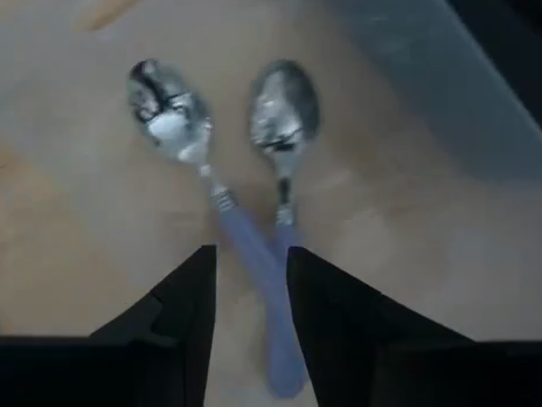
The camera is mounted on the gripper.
In a straight line, how far is the silver spoon at (168, 107) from the fingertips, in cm? 11
Still short of the lavender handle at (285, 377) after the jaws advance 7 centimeters straight ahead? (Y/N) N
From the jaws, how far left or right is the lavender handle at (285, 377), in cm? Count right as positive. 2
How far is the lavender handle at (285, 377) from the tool's pointing line, up or down, in the wrist camera image, in cm? Positive means up. -9
